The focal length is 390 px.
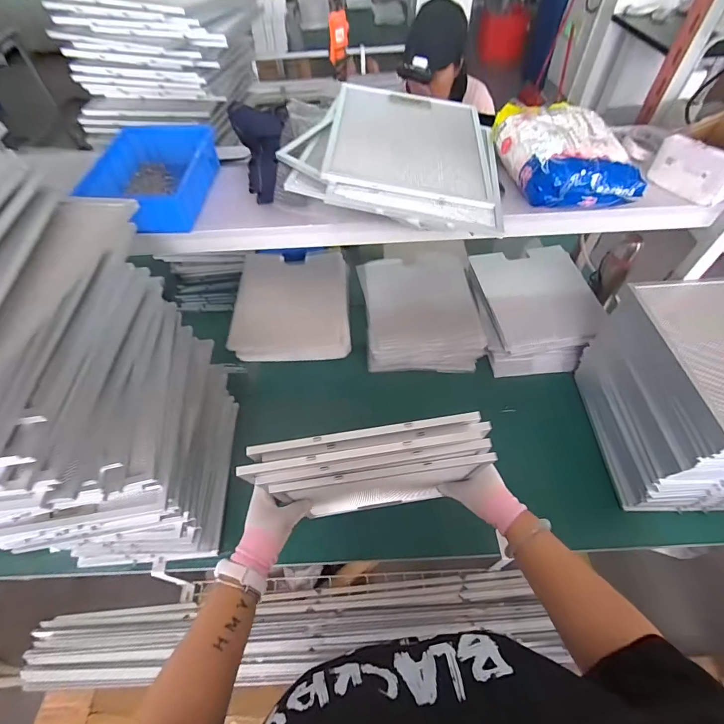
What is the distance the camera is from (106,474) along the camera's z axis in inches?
18.88

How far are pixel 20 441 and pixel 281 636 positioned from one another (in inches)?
27.71

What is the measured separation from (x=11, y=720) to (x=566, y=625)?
70.99 inches

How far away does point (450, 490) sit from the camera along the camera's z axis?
0.603 m

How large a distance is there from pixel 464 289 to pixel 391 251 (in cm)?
26.4

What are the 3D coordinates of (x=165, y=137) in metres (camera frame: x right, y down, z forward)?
(-0.384, -0.438, 0.759)

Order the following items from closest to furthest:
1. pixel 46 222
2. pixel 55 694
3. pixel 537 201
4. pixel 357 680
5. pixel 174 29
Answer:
1. pixel 357 680
2. pixel 46 222
3. pixel 537 201
4. pixel 174 29
5. pixel 55 694

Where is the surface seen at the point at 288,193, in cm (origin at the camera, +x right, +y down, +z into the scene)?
(-11.8, -26.9, 61.9)

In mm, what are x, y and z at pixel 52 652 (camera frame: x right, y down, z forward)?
(-675, 633, 846)

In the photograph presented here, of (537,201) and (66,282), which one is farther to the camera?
(537,201)

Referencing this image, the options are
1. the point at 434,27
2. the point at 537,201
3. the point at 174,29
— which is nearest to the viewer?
the point at 537,201

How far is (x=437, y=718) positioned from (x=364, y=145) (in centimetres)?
71.8

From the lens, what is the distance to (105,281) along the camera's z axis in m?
0.521

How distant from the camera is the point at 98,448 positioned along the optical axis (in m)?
0.471

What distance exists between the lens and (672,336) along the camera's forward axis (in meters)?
0.907

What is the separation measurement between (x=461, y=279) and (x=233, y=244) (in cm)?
64.2

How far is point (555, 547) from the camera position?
50.4cm

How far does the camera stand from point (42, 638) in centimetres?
84.3

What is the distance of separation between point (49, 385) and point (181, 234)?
1.056 ft

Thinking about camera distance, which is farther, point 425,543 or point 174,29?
point 425,543

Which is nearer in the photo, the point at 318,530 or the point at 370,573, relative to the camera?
the point at 370,573

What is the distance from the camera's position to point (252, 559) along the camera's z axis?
0.499 metres

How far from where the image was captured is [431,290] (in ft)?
3.534
